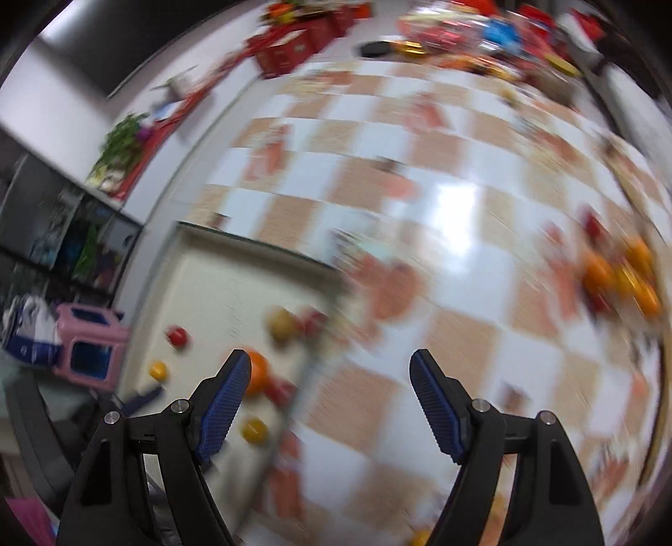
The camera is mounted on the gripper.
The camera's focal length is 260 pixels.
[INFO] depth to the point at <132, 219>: 109.4 cm.
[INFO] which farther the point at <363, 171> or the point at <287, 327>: The point at <363, 171>.
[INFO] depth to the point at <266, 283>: 23.2 cm.
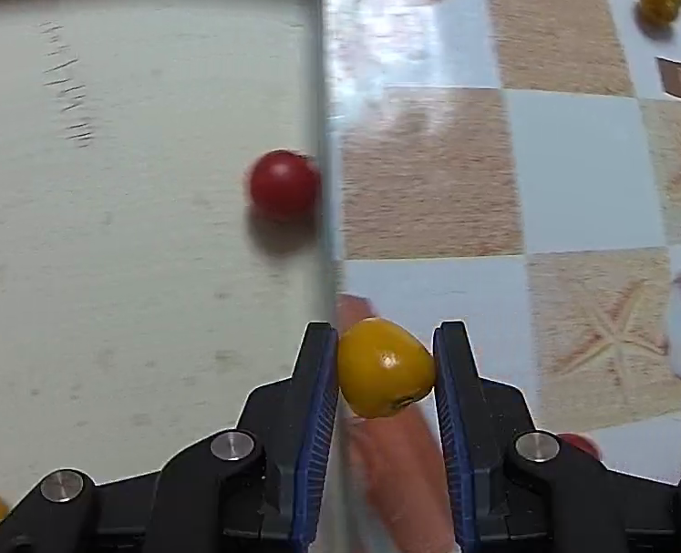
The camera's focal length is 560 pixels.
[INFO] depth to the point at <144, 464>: 16.7 cm.
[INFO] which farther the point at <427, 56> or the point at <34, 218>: The point at <427, 56>.
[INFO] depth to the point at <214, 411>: 17.3 cm.
